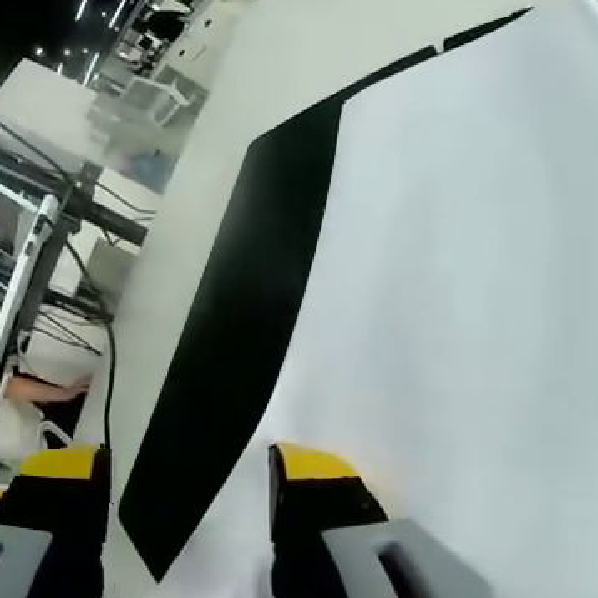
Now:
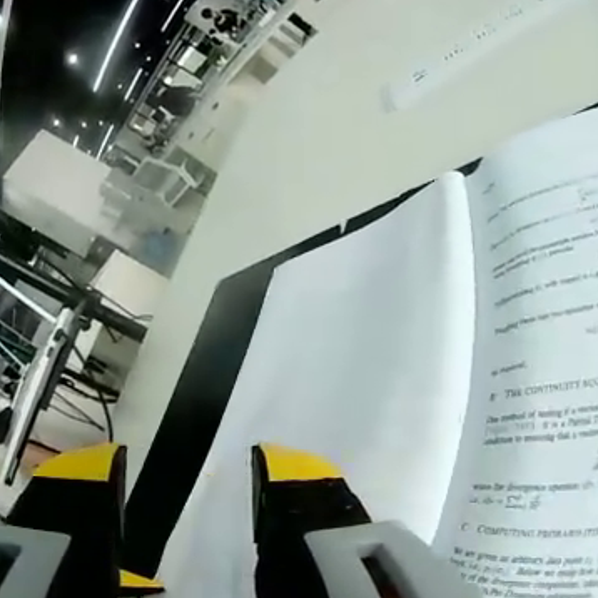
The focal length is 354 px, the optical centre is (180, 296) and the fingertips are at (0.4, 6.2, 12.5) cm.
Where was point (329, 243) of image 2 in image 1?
[423, 62]
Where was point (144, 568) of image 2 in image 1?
[173, 548]
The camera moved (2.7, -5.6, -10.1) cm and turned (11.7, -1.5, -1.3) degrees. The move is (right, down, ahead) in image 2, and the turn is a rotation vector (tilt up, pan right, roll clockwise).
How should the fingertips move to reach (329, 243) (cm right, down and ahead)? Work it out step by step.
In image 1: (423, 62)
Lens distortion: too large to triangulate
Depth ≈ 24.1 cm
Right of the camera ≈ 11.0 cm
Down from the camera ≈ -4.0 cm
Offset = (right, down, depth) − fingertips = (11.0, -4.0, 24.1) − (0.4, 6.2, 12.5) = (10.6, -10.2, 11.6) cm
Would the fingertips close on that exact spot? no
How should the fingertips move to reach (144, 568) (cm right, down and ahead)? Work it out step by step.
In image 1: (173, 548)
Lens distortion: too large to triangulate
Depth ≈ 21.8 cm
Right of the camera ≈ -2.8 cm
Down from the camera ≈ 21.5 cm
Offset = (right, down, depth) − fingertips = (-2.8, 21.5, 21.8) − (0.4, 6.2, 12.5) = (-3.2, 15.3, 9.3) cm
Would the fingertips close on that exact spot? no
